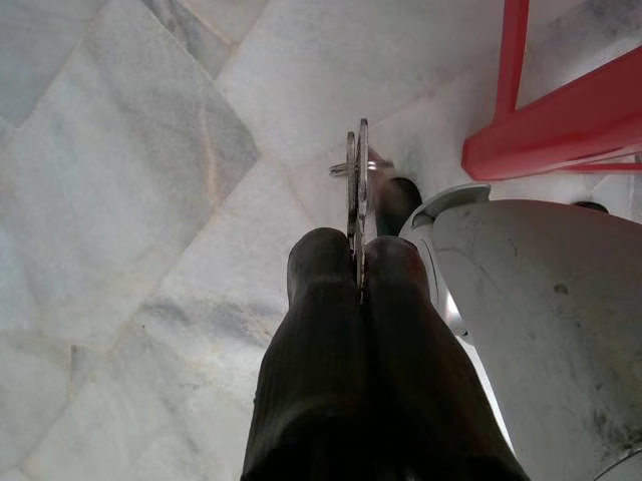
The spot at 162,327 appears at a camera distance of 68.2 centimeters.
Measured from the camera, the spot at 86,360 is 71.7 centimeters away.
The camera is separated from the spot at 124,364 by 70.7 centimeters.
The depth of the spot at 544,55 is 54.8 centimeters.
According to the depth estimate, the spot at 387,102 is 57.8 centimeters from the camera.
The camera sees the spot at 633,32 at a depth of 53.1 centimeters.
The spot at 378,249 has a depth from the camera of 8.7 centimeters.
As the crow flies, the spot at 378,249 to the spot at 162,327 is 67.5 centimeters.
